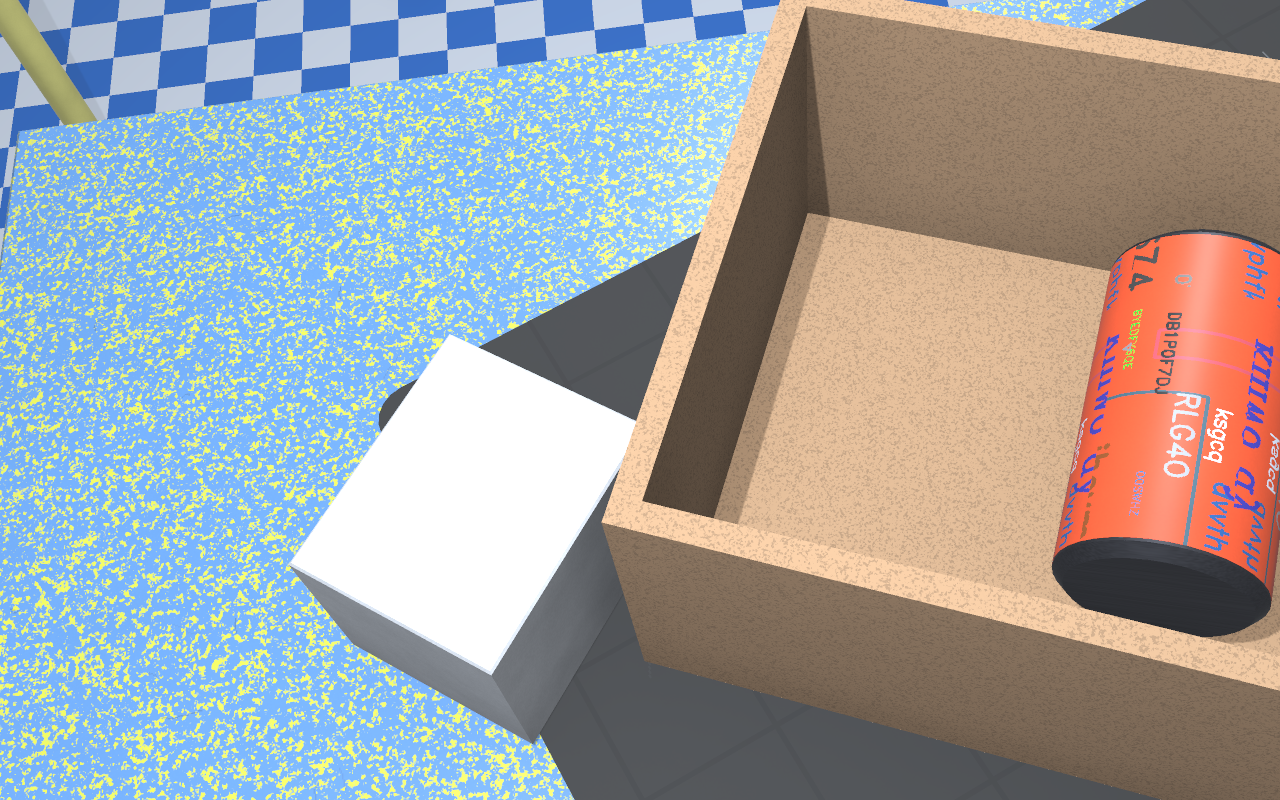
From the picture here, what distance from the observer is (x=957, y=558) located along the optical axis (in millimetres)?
525

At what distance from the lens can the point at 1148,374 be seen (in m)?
0.483

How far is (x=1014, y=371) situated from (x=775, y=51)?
0.154 metres

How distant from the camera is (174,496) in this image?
22.59 inches

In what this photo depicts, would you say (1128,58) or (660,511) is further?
(1128,58)

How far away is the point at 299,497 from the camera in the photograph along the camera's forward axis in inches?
22.37

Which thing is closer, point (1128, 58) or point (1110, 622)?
point (1110, 622)

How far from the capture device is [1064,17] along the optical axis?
2.093ft

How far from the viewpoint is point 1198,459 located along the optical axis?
463 millimetres

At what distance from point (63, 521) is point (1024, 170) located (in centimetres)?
37.7

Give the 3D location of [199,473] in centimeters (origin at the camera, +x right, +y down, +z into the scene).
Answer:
(-16.7, 2.8, 57.7)

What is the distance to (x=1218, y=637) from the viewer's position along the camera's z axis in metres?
0.503

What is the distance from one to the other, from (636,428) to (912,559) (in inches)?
5.67

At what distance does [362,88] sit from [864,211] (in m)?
0.228

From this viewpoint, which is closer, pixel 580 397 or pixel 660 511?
pixel 660 511

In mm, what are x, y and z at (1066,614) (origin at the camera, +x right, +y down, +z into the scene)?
(110, 55, 392)

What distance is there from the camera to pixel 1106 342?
50.7 centimetres

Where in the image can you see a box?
(477, 537)
